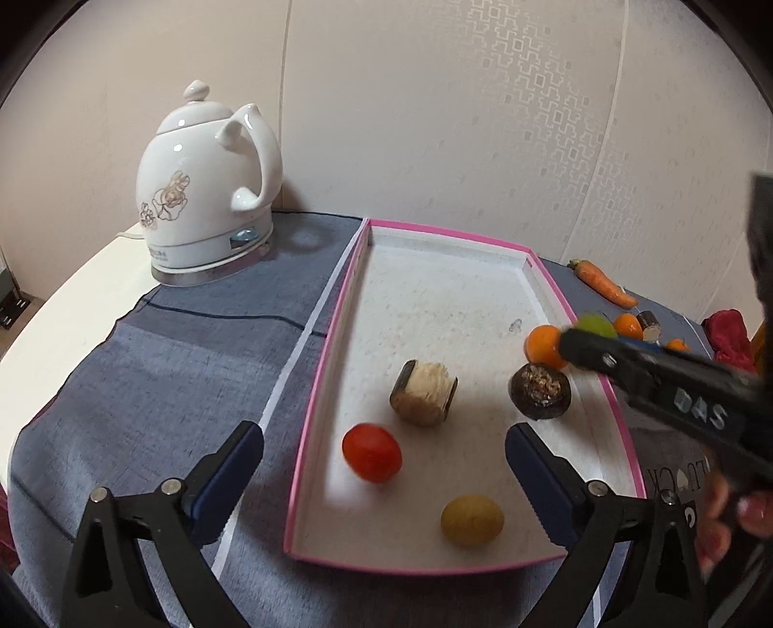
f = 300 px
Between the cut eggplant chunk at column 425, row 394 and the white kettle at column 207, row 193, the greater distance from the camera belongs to the white kettle.
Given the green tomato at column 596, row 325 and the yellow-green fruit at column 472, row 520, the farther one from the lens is the green tomato.
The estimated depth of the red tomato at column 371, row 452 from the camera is 5.0 inches.
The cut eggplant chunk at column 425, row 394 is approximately 1.2 inches in width.
